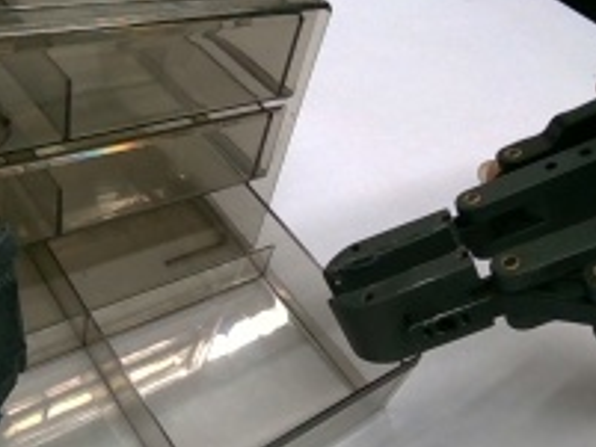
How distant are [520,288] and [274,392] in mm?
91

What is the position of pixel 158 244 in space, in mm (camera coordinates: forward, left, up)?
(243, 53, -8)

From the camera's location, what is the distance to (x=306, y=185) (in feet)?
0.985

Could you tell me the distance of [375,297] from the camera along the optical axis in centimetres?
16.8

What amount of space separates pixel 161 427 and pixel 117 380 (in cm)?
2.5

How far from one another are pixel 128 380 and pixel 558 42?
497mm

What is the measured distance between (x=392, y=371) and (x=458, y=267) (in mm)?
49

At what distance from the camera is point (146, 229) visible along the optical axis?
0.811 ft

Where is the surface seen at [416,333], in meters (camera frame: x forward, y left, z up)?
(0.169, -0.031, -0.029)

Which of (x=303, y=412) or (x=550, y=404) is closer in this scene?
(x=303, y=412)

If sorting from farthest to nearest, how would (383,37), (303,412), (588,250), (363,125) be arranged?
1. (383,37)
2. (363,125)
3. (303,412)
4. (588,250)

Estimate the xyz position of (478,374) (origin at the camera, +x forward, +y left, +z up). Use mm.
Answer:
(244, -69, -58)

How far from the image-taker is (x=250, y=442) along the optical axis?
196mm

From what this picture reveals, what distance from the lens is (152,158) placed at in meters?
0.188

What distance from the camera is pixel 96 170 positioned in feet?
0.581

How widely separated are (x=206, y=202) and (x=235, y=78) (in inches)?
3.19

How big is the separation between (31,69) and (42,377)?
95 millimetres

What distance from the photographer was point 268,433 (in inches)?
7.87

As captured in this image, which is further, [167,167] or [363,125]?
[363,125]

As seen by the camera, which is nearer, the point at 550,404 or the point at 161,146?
the point at 161,146

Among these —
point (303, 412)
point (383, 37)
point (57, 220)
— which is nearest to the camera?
point (57, 220)

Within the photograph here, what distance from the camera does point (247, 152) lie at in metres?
0.215

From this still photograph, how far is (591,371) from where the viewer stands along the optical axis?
262 millimetres
